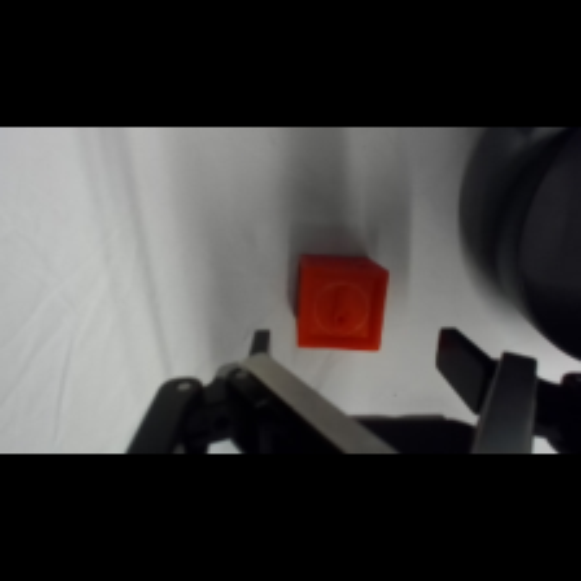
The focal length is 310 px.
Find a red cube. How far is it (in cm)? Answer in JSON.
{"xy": [341, 304], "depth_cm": 20.3}
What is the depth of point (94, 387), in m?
0.269
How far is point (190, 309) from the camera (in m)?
0.253
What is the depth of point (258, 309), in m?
0.254
